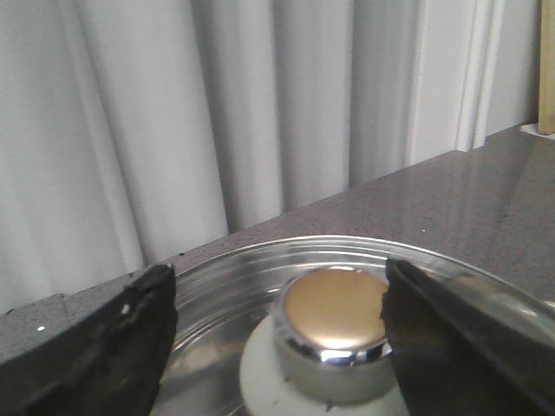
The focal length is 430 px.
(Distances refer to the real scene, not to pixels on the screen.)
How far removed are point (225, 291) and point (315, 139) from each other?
1.390 feet

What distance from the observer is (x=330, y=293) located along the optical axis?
0.484 ft

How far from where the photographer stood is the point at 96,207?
1.536ft

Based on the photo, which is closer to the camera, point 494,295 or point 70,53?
point 494,295

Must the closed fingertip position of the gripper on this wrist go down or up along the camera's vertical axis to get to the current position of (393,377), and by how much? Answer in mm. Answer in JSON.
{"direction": "down", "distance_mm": 24}

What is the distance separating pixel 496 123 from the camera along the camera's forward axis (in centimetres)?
86.7

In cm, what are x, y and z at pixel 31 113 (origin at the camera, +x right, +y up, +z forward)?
(-23.1, 7.2, 40.5)

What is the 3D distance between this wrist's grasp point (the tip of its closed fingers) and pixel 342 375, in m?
0.031

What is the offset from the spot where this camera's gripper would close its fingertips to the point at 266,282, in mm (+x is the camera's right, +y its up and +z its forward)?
(-7, -25, 156)

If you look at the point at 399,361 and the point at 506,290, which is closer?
the point at 399,361

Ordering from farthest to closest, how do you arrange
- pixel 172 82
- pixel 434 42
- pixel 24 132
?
pixel 434 42 > pixel 172 82 > pixel 24 132

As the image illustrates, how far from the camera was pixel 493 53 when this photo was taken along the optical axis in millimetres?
749

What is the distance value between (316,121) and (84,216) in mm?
346

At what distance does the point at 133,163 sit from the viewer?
1.616ft

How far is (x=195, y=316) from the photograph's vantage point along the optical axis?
25.2 cm

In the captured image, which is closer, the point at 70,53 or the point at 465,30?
the point at 70,53

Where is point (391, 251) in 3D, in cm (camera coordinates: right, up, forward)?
(7.2, -3.9, 27.2)

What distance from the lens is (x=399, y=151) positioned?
74.9cm

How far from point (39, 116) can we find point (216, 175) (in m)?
0.205

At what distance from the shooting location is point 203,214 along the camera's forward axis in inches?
21.52

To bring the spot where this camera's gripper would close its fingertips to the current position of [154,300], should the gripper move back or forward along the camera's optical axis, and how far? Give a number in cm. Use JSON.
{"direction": "back", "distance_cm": 2.2}

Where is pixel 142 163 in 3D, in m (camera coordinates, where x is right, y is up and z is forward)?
(-0.157, 0.032, 0.498)

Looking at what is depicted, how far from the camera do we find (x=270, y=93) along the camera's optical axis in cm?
54.6

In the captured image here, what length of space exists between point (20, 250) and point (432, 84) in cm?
64.3

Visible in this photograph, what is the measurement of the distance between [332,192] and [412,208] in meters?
0.134

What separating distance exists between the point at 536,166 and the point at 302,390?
717 mm

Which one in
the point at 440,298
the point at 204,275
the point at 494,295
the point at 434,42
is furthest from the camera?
the point at 434,42
